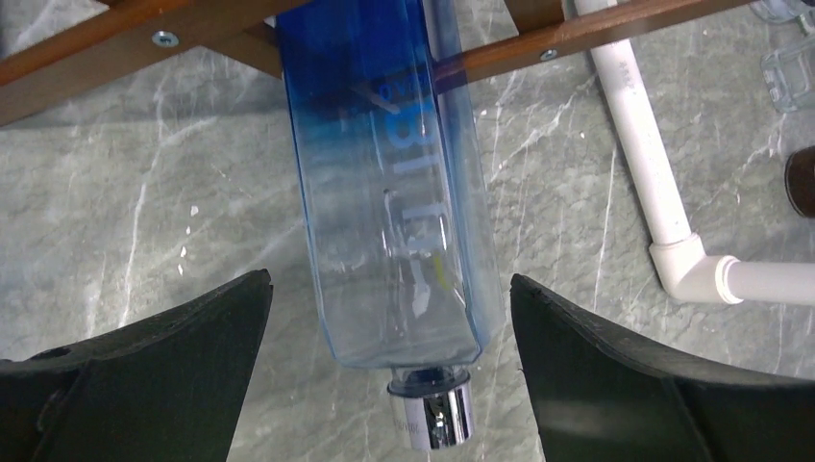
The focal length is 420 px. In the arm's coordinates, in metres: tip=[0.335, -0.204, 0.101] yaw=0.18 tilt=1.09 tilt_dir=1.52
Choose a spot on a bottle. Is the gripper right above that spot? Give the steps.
Bottle: at (382, 124)
Going straight down, the gripper lands at: (389, 282)
Error right in the image ≈ -0.008 m
Error up in the image ≈ 0.053 m
Image right, in the arm's axes = (cos(yaw), sin(yaw)) = (cos(0.18), sin(0.18)) = (0.984, 0.179)
Image up, in the arm's axes = (-sin(yaw), cos(yaw)) = (-0.179, 0.984)
Move = error right * image right + error up * image up = -0.008 * (0.984, 0.179) + 0.053 * (-0.179, 0.984) = (-0.017, 0.051) m
New position = tip + move = (0.335, -0.204) + (-0.017, 0.051) = (0.318, -0.153) m
Length of the move = sqrt((-0.017)^2 + 0.051^2) = 0.054 m
Lined up (within 0.02 m)? 0.054 >= 0.02, so no
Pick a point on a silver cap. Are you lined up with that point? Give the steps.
Silver cap: at (432, 416)
Going straight down, the gripper lands at: (389, 282)
Error right in the image ≈ 0.019 m
Error up in the image ≈ -0.049 m
Image right, in the arm's axes = (cos(yaw), sin(yaw)) = (cos(0.18), sin(0.18)) = (0.984, 0.179)
Image up, in the arm's axes = (-sin(yaw), cos(yaw)) = (-0.179, 0.984)
Move = error right * image right + error up * image up = 0.019 * (0.984, 0.179) + (-0.049) * (-0.179, 0.984) = (0.027, -0.045) m
New position = tip + move = (0.335, -0.204) + (0.027, -0.045) = (0.362, -0.249) m
Length of the move = sqrt(0.027^2 + (-0.045)^2) = 0.052 m
Lined up (within 0.02 m)? 0.052 >= 0.02, so no
